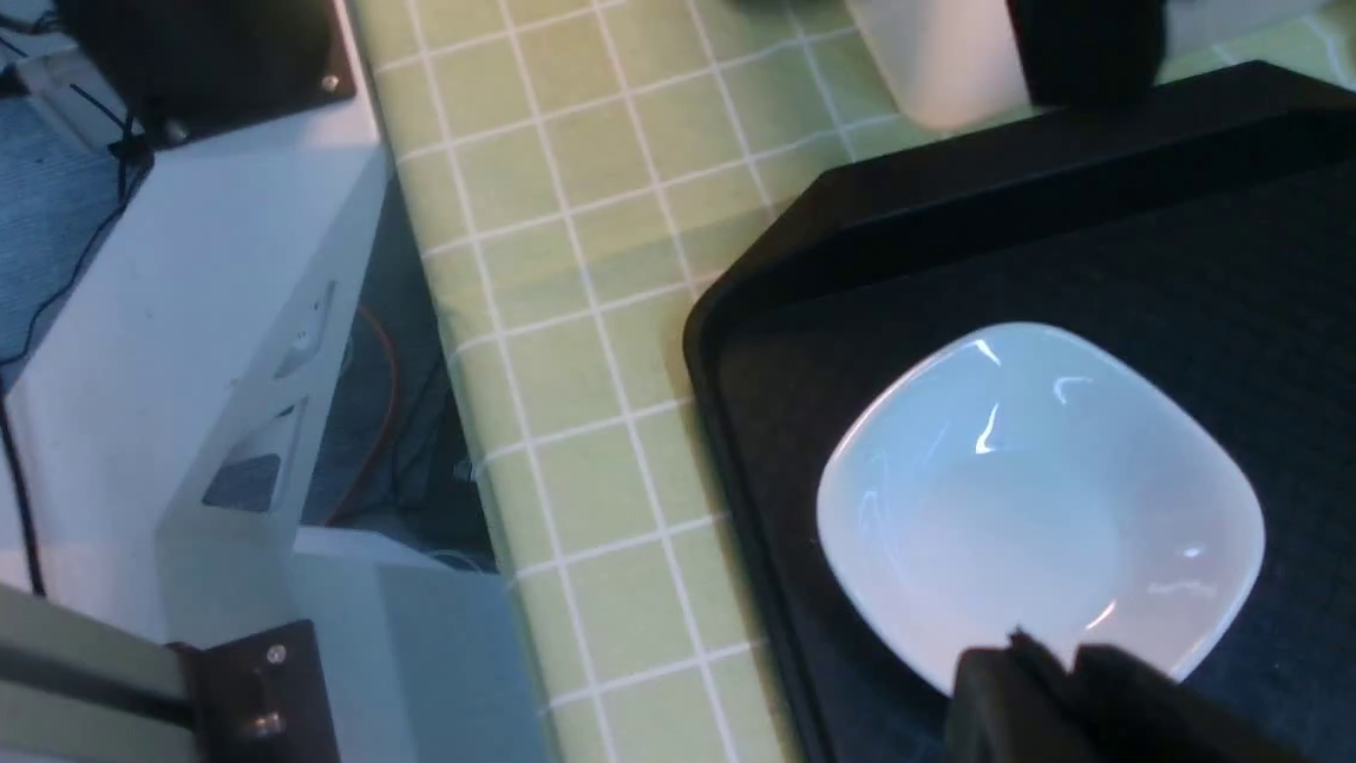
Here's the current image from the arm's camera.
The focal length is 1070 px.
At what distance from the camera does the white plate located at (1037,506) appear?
Maybe 14.7 inches.
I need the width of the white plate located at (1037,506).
About 5.2 inches, judging by the image.
